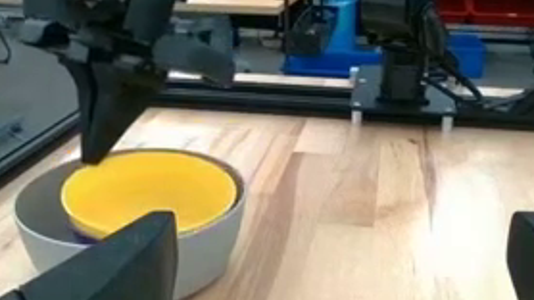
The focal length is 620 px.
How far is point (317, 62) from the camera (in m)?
2.36
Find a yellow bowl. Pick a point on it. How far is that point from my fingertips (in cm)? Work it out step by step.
Where the fingertips would meet: pixel (349, 245), depth ≈ 11.0 cm
Yellow bowl: pixel (143, 181), depth ≈ 47.7 cm
Forward = object depth - fingertip depth = 47.7 - 11.0 = 36.7 cm
Right of the fingertips ≈ -12.4 cm
Down from the fingertips ≈ 1.6 cm
Straight-line distance = sqrt(forward^2 + right^2 + down^2) = sqrt(36.7^2 + (-12.4)^2 + 1.6^2) = 38.8 cm
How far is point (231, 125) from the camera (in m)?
0.74
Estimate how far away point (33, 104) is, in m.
3.35
